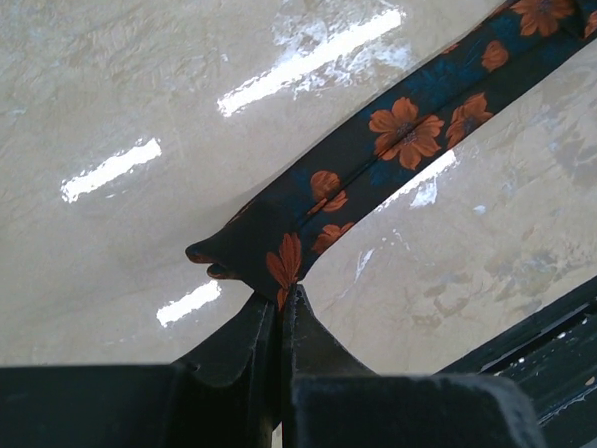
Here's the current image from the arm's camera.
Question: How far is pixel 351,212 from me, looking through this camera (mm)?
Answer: 286 millimeters

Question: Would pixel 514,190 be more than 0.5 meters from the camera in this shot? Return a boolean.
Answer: false

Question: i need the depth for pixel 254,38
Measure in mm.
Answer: 258 millimeters

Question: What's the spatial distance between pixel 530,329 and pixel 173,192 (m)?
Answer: 0.313 meters

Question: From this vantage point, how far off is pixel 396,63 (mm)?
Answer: 274 millimeters

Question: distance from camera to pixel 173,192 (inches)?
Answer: 10.6 inches

